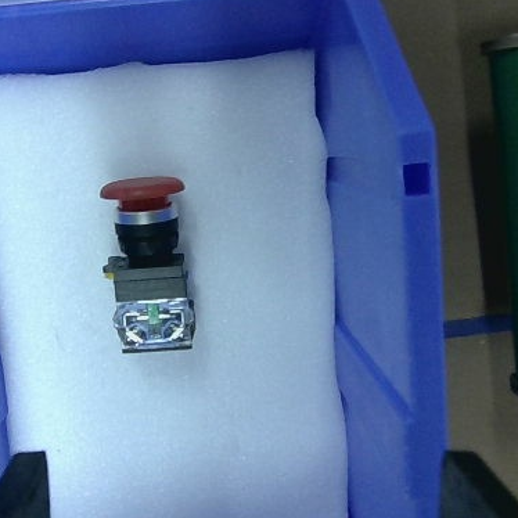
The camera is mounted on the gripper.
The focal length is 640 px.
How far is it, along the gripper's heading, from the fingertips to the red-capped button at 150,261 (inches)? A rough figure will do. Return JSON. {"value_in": 5}
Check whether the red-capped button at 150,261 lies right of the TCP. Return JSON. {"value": false}
